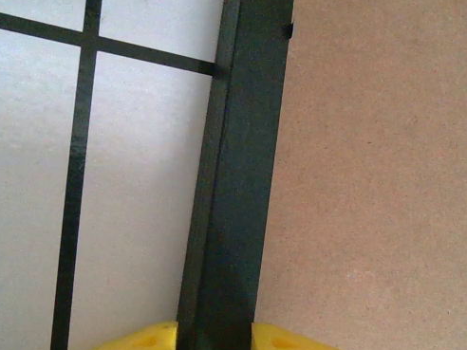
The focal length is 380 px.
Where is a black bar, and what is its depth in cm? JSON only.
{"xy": [216, 304], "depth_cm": 8.7}
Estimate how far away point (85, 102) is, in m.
0.094
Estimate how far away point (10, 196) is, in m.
0.087
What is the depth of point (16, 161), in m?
0.088
